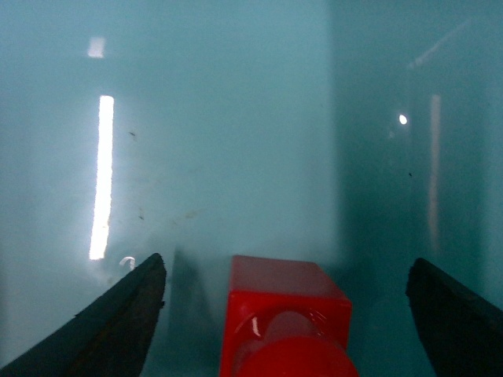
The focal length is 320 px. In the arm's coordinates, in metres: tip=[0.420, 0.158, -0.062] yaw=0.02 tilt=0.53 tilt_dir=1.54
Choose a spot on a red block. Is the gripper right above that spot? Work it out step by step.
Red block: at (284, 313)
Going straight down, the gripper lands at: (283, 268)
Gap right in the picture: about -0.003 m
Gap up in the picture: about -0.006 m
Picture right, in the arm's axes = (cos(yaw), sin(yaw)) = (cos(0.02), sin(0.02)) = (1.000, 0.020)
Picture up, in the arm's axes = (-sin(yaw), cos(yaw)) = (-0.020, 1.000)
Move = gap right * picture right + gap up * picture up = -0.003 * (1.000, 0.020) + (-0.006) * (-0.020, 1.000) = (-0.003, -0.006) m
New position = tip + move = (0.420, 0.158) + (-0.003, -0.006) = (0.417, 0.152) m
Distance to move = sqrt((-0.003)^2 + (-0.006)^2) = 0.007 m
Lined up (within 0.02 m)? 0.007 < 0.02, so yes
